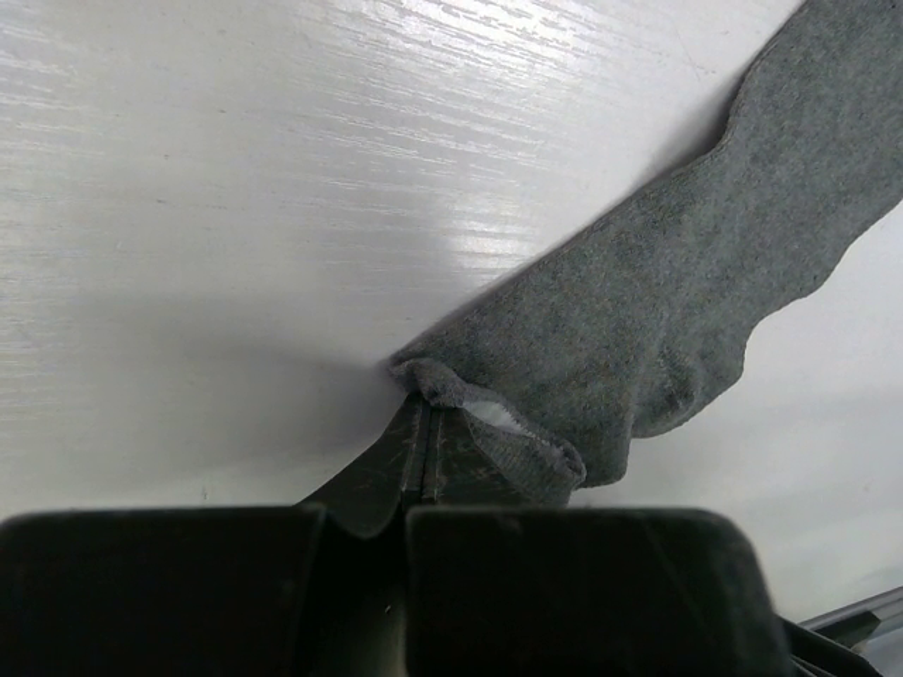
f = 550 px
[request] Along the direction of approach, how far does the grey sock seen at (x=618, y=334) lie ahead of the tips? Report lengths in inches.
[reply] Counting only the direction the gripper points, the grey sock seen at (x=618, y=334) is ahead of the jaw tips by 0.9 in.
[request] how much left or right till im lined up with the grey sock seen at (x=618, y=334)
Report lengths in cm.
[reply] The left/right displacement of the grey sock seen at (x=618, y=334) relative to the tool tip is 5.4 cm to the right.
